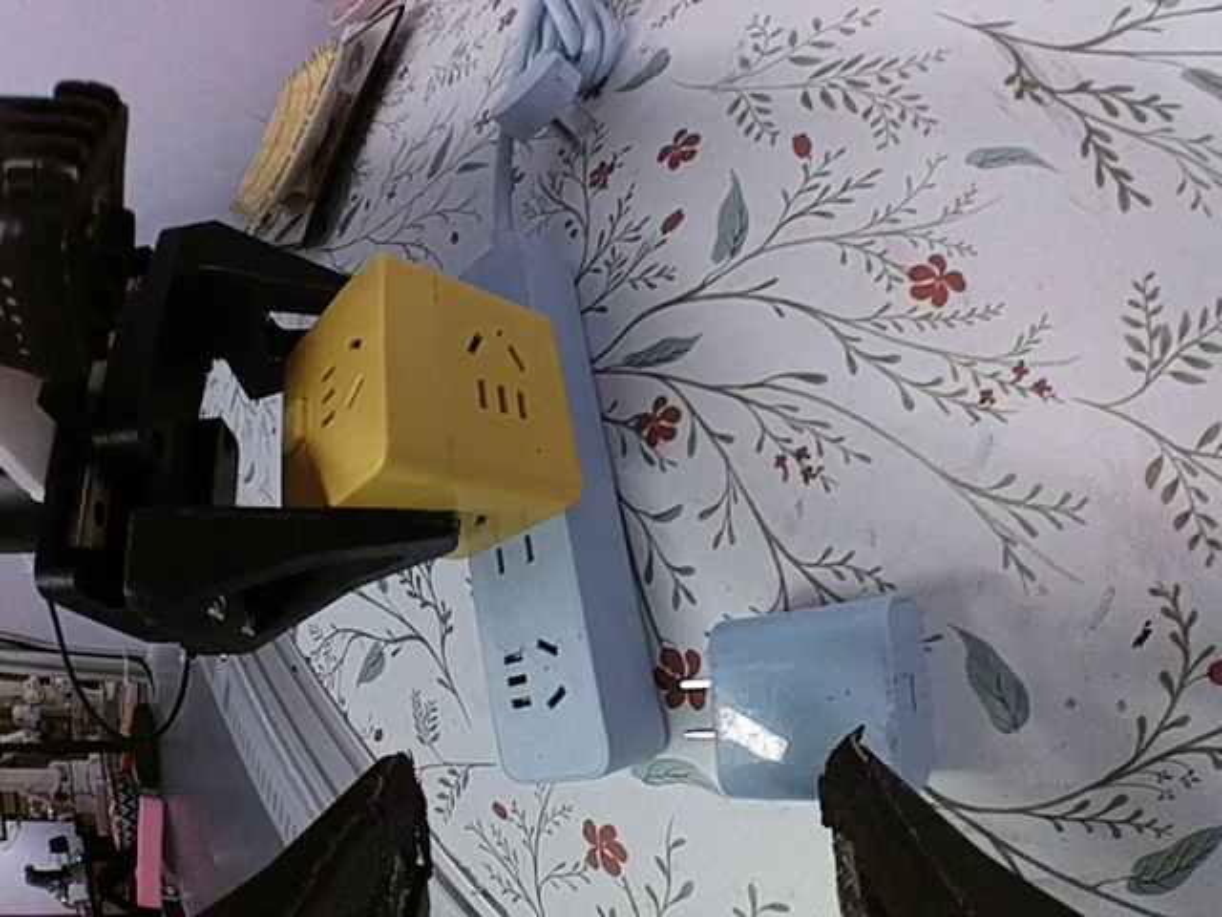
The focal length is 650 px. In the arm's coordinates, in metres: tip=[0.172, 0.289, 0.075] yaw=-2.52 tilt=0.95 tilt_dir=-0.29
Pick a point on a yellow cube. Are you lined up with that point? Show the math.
Yellow cube: at (430, 402)
Spot straight below the gripper: (755, 744)
Offset right in the image: about -0.048 m
Offset up in the image: about 0.074 m
Image right, in the arm's axes = (cos(yaw), sin(yaw)) = (cos(-2.52), sin(-2.52)) = (-0.813, -0.582)
Image up, in the arm's axes = (-sin(yaw), cos(yaw)) = (0.582, -0.813)
Move = offset right * image right + offset up * image up = -0.048 * (-0.813, -0.582) + 0.074 * (0.582, -0.813) = (0.082, -0.032) m
New position = tip + move = (0.172, 0.289) + (0.082, -0.032) = (0.254, 0.257) m
Length of the move = sqrt(0.082^2 + (-0.032)^2) = 0.088 m
Lined up (within 0.02 m)? 0.088 >= 0.02, so no
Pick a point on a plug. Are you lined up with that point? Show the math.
Plug: at (821, 703)
Spot straight below the gripper: (755, 744)
Offset right in the image: about 0.015 m
Offset up in the image: about 0.009 m
Image right, in the arm's axes = (cos(yaw), sin(yaw)) = (cos(-2.52), sin(-2.52)) = (-0.813, -0.582)
Image up, in the arm's axes = (-sin(yaw), cos(yaw)) = (0.582, -0.813)
Move = offset right * image right + offset up * image up = 0.015 * (-0.813, -0.582) + 0.009 * (0.582, -0.813) = (-0.007, -0.016) m
New position = tip + move = (0.172, 0.289) + (-0.007, -0.016) = (0.165, 0.273) m
Length of the move = sqrt((-0.007)^2 + (-0.016)^2) = 0.017 m
Lined up (within 0.02 m)? 0.017 < 0.02, so yes
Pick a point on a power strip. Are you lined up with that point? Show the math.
Power strip: at (554, 650)
Spot straight below the gripper: (755, 744)
Offset right in the image: about -0.058 m
Offset up in the image: about 0.020 m
Image right, in the arm's axes = (cos(yaw), sin(yaw)) = (cos(-2.52), sin(-2.52)) = (-0.813, -0.582)
Image up, in the arm's axes = (-sin(yaw), cos(yaw)) = (0.582, -0.813)
Move = offset right * image right + offset up * image up = -0.058 * (-0.813, -0.582) + 0.020 * (0.582, -0.813) = (0.059, 0.017) m
New position = tip + move = (0.172, 0.289) + (0.059, 0.017) = (0.231, 0.306) m
Length of the move = sqrt(0.059^2 + 0.017^2) = 0.061 m
Lined up (within 0.02 m)? 0.061 >= 0.02, so no
